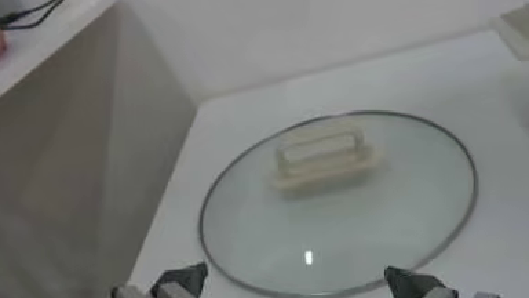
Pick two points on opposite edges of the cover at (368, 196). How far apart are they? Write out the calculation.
Physical size ≈ 27.1 cm
Endpoints: (200, 239), (475, 170)
Size in pixels = √((475 − 200)² + (239 − 170)²) = 284 px
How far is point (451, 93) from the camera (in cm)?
54.7
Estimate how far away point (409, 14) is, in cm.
65.3
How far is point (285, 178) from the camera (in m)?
0.45
